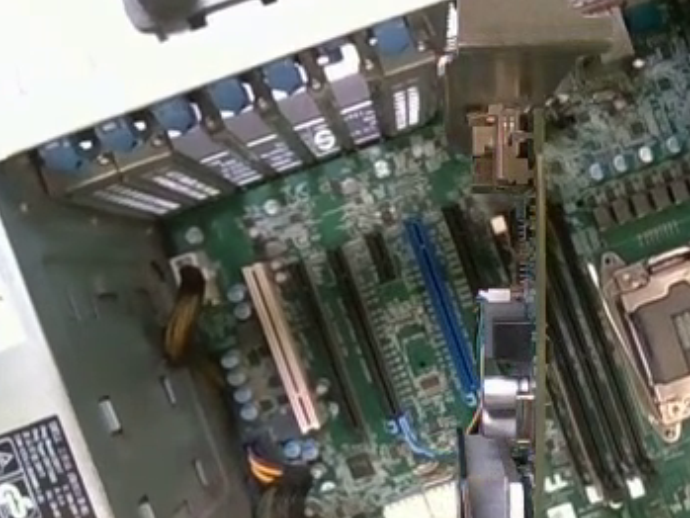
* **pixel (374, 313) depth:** 15.4 inches.
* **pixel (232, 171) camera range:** 14.0 inches.
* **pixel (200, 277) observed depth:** 13.6 inches.
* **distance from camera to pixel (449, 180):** 15.4 inches.
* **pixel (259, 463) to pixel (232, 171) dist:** 5.3 inches.
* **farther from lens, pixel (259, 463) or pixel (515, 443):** Pixel (259, 463).
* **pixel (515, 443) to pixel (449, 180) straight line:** 9.7 inches.
